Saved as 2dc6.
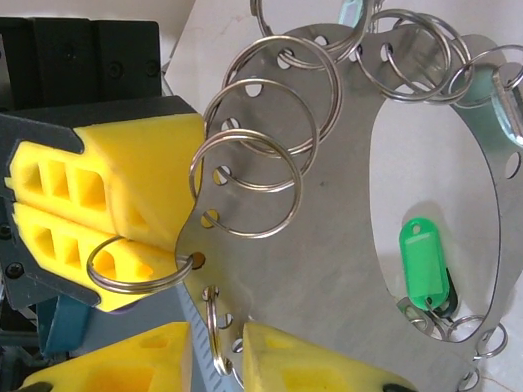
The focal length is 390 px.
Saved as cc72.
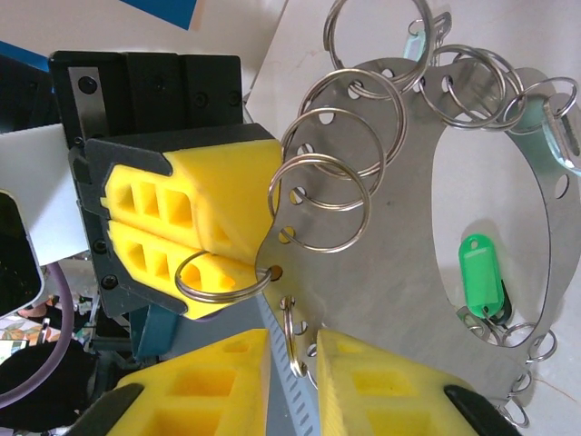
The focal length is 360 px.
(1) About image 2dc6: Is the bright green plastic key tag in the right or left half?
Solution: right
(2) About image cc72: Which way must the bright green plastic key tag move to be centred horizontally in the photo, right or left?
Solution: left
